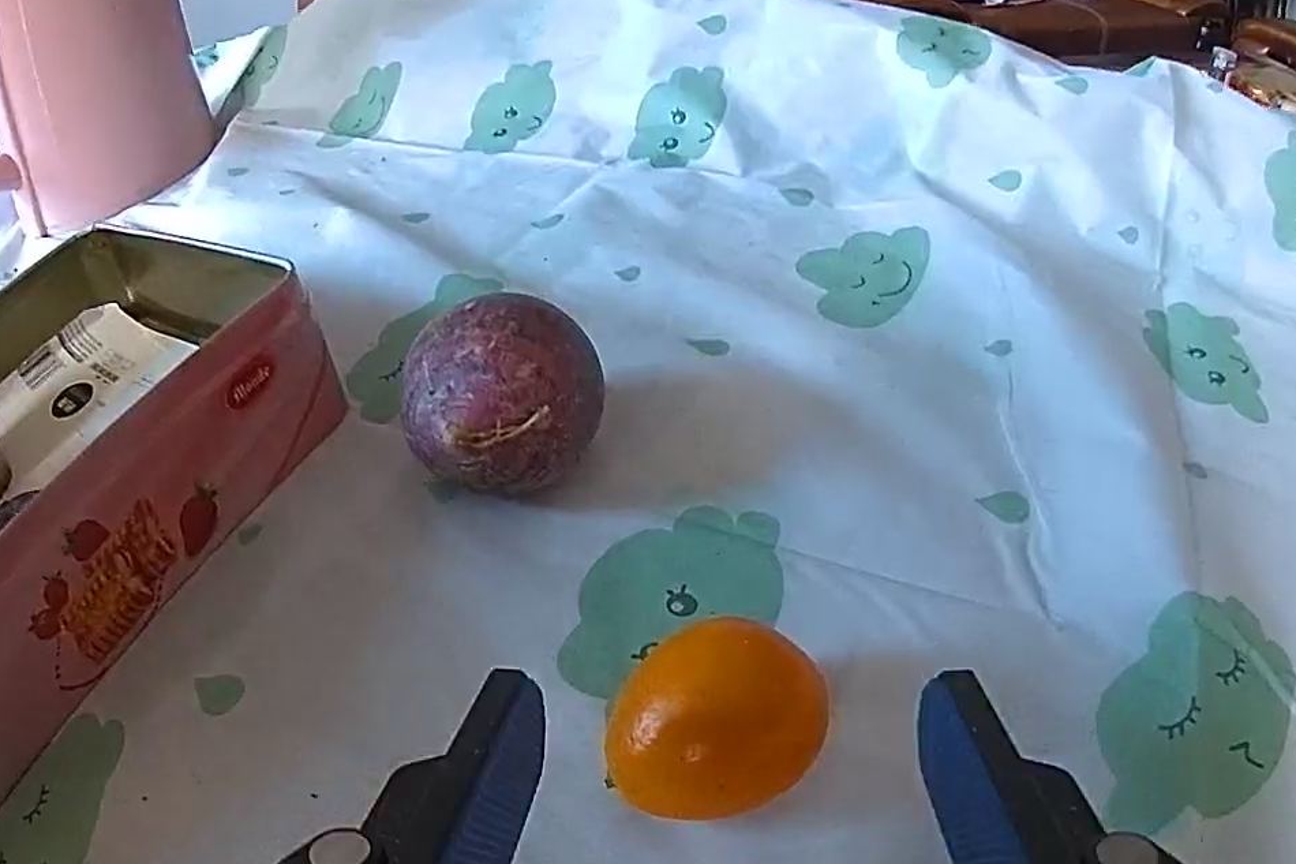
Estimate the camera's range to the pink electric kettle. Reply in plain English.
Along the camera's viewing axis, the pink electric kettle is 33.4 centimeters out.
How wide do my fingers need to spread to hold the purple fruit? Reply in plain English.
To grasp the purple fruit, the gripper must open about 4.8 centimeters.
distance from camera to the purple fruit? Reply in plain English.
Along the camera's viewing axis, the purple fruit is 17.9 centimeters out.
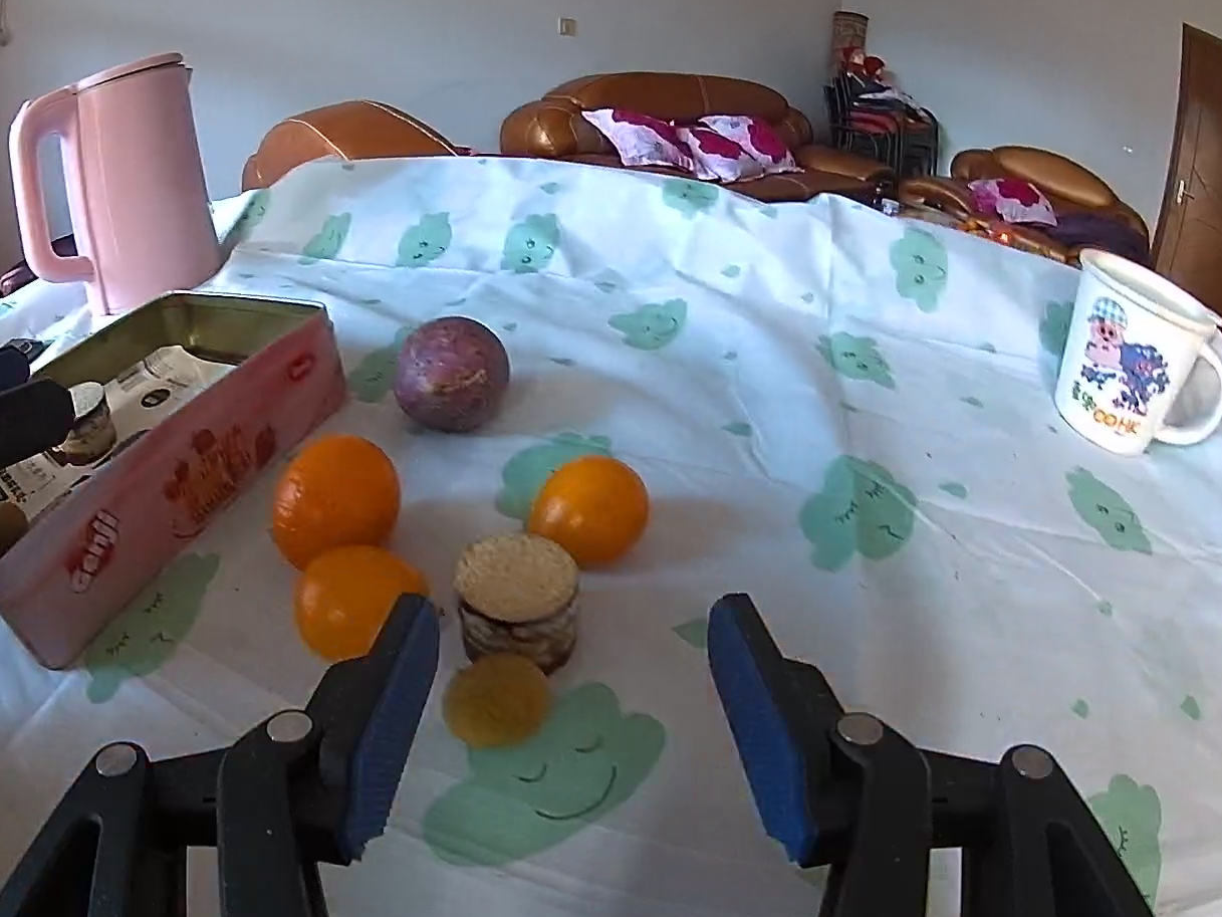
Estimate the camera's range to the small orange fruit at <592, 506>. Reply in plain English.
Along the camera's viewing axis, the small orange fruit at <592, 506> is 19.1 centimeters out.
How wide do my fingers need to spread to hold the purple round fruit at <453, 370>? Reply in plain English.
To grasp the purple round fruit at <453, 370>, the gripper must open about 4.7 centimeters.
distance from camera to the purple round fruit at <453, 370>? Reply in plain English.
Along the camera's viewing axis, the purple round fruit at <453, 370> is 24.2 centimeters out.
